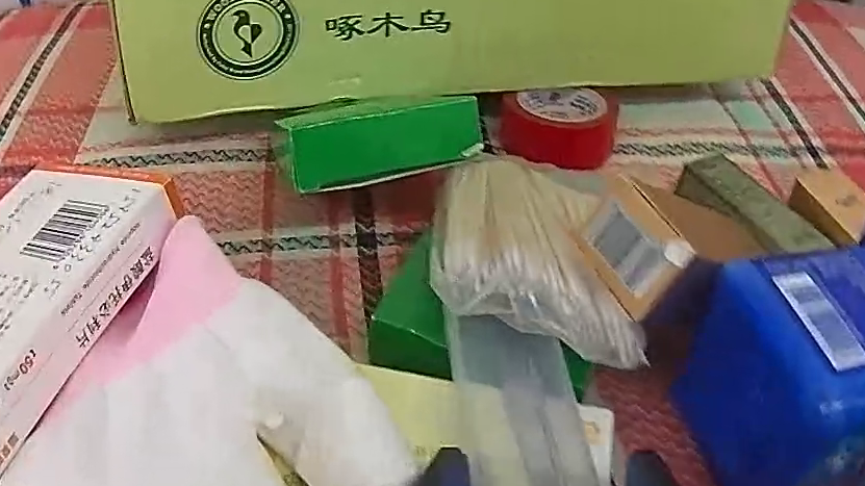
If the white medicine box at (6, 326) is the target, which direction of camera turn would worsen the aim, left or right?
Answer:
Right
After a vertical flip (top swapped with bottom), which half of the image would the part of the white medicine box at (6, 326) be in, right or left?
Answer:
Left
